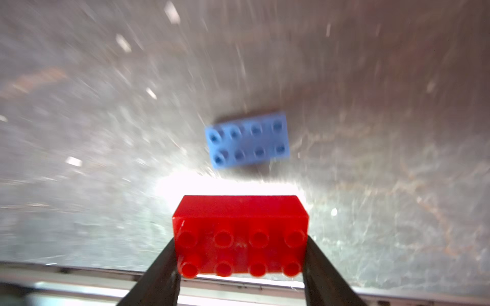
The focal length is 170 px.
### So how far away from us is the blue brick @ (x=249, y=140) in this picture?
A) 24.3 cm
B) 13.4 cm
B) 13.4 cm

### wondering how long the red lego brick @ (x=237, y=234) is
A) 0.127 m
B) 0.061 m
B) 0.061 m

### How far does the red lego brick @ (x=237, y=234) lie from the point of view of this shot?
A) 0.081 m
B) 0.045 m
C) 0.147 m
A) 0.081 m

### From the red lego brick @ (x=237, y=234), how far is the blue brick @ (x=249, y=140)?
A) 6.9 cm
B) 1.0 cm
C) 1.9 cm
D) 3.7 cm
A) 6.9 cm

